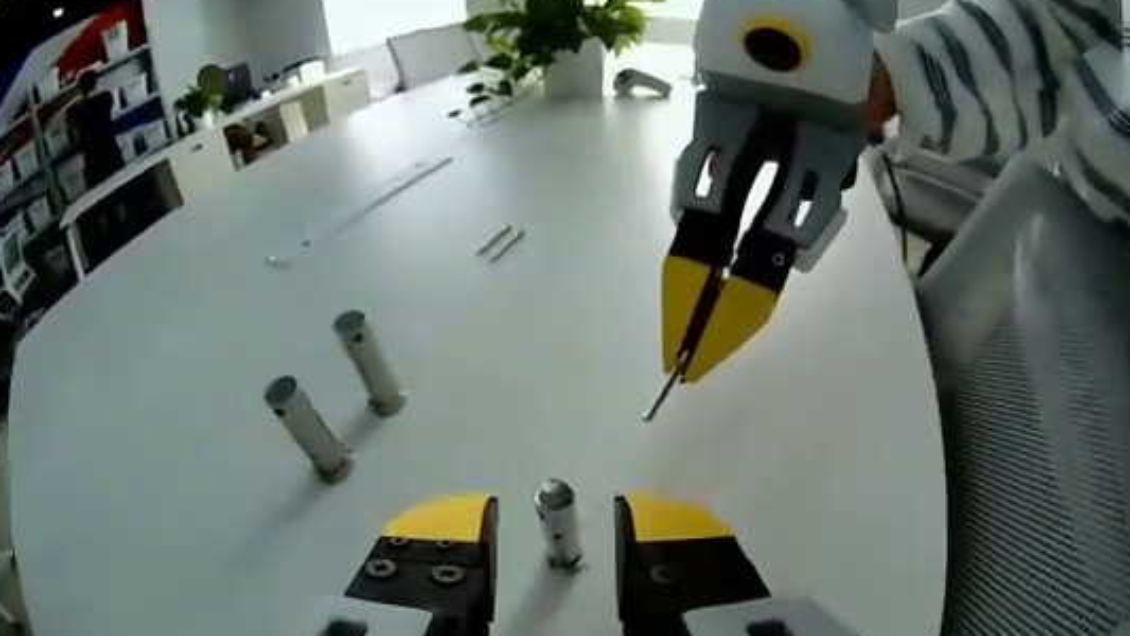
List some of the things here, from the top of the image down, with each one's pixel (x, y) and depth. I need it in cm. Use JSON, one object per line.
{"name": "gray mesh chair", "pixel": [431, 54], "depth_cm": 152.0}
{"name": "white desk", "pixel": [329, 98], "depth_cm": 255.7}
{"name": "green potted plant", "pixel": [193, 104], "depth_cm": 201.2}
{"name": "white desk", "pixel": [198, 164], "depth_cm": 190.0}
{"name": "metal cylinder", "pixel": [352, 329], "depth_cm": 21.4}
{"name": "metal cylinder", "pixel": [331, 461], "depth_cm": 20.6}
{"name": "metal cylinder", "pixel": [569, 526], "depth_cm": 14.3}

